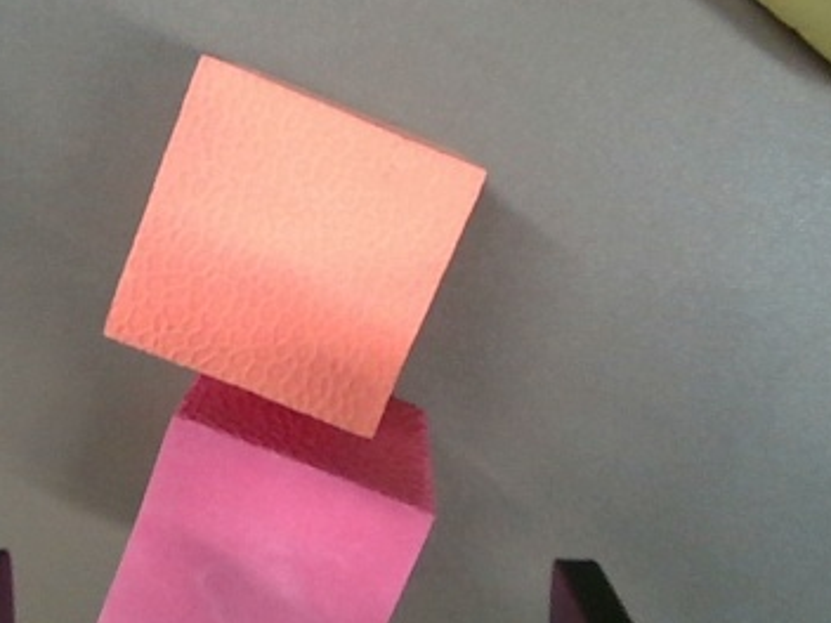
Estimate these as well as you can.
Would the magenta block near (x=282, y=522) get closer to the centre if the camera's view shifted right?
no

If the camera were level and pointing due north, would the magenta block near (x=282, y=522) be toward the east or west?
west

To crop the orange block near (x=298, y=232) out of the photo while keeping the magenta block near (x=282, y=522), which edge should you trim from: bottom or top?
top

